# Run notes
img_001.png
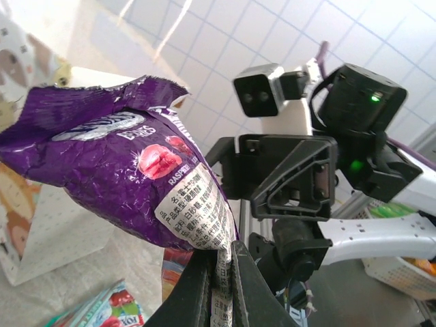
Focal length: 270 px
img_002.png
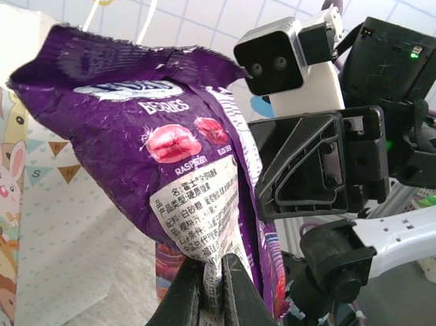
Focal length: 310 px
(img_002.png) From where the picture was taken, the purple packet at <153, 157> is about 7 centimeters away.
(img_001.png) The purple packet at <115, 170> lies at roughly 7 centimeters from the camera.
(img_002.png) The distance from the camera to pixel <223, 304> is 8 centimeters.
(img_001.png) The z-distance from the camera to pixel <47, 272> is 32 centimeters.
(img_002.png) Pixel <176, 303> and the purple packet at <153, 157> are 3 centimeters apart.
